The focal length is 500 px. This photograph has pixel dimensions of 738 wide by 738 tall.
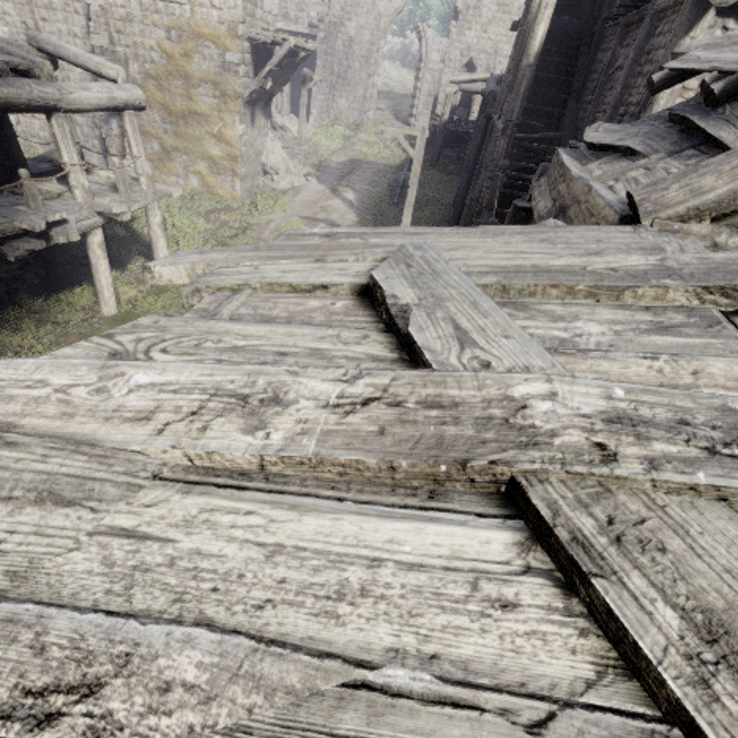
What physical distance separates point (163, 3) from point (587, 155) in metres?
20.5

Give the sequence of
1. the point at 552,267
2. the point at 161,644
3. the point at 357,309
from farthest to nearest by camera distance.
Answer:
the point at 552,267, the point at 357,309, the point at 161,644

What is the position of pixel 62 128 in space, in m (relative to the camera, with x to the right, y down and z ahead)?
(-6.69, -5.17, 11.31)

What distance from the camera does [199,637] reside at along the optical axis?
992 millimetres

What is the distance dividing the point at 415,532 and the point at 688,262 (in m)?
2.31

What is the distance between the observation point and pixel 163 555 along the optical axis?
122 centimetres

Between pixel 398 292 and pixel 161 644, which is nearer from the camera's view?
pixel 161 644

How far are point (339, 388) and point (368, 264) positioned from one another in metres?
1.58

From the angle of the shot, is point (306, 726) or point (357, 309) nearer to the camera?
point (306, 726)

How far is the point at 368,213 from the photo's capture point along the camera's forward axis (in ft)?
80.6

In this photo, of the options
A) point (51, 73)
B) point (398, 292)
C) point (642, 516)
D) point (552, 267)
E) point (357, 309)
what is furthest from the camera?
point (51, 73)

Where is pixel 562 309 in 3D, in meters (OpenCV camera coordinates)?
(0.92, -0.27, 2.49)

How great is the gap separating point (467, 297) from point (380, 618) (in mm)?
1680

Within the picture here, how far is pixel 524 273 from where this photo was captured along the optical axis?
2733 mm

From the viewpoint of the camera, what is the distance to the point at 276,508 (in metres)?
1.36

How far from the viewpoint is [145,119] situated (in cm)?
2238

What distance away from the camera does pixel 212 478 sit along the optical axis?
1474mm

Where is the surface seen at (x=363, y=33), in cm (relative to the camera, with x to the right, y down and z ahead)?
(-54, -2547, 4147)

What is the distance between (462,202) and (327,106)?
24.4 metres

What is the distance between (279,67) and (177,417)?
82.0 ft

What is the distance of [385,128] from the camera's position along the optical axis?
16.1 m

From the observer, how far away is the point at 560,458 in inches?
52.5

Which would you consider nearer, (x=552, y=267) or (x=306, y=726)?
(x=306, y=726)
